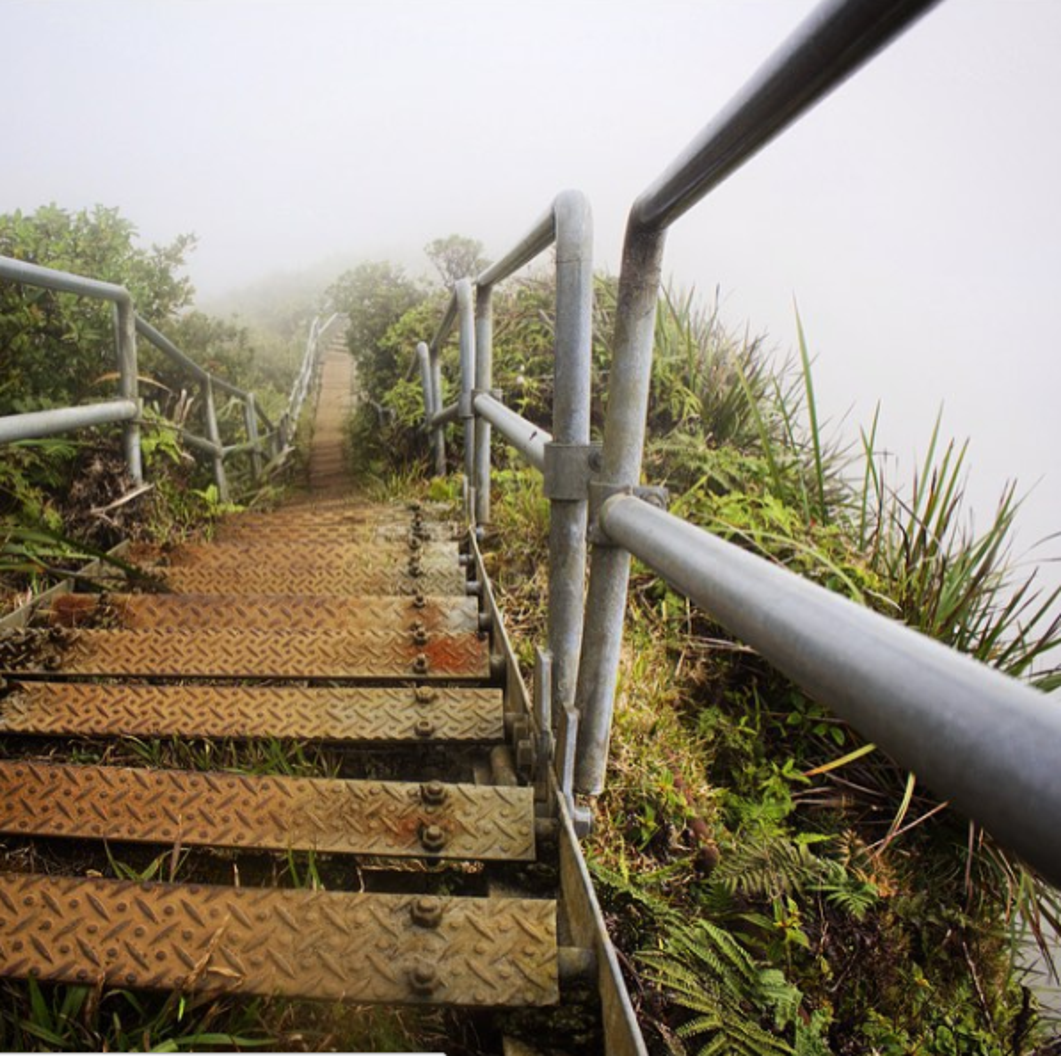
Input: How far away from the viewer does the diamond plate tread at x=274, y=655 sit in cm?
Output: 83.1
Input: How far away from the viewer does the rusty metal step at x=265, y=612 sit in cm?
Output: 91.5
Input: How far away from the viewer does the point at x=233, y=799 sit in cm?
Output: 62.7
